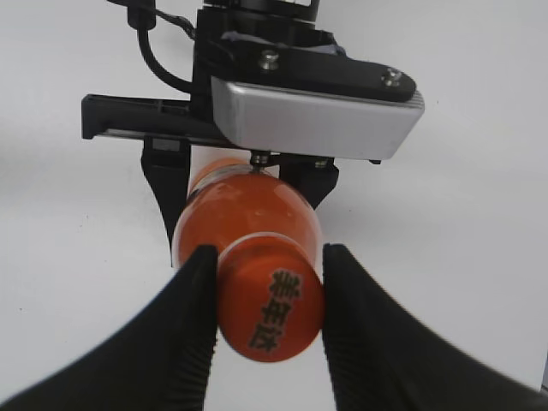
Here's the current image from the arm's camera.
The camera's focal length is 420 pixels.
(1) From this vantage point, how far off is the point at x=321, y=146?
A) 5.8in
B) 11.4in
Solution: A
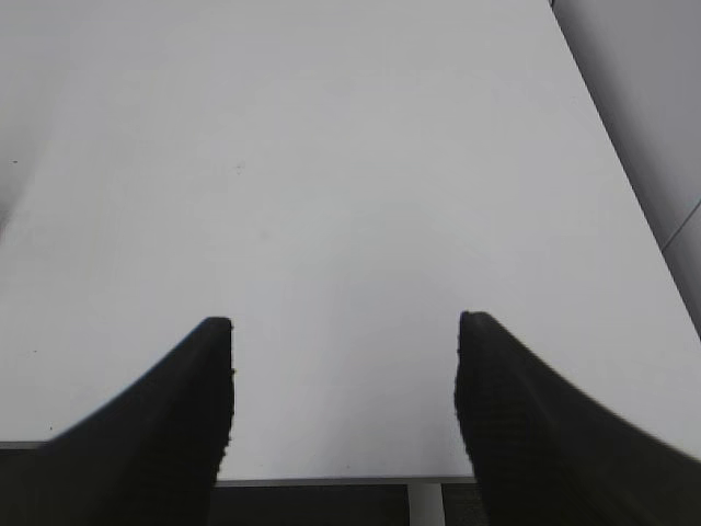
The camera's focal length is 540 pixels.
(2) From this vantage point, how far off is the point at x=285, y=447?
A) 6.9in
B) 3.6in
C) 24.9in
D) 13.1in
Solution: D
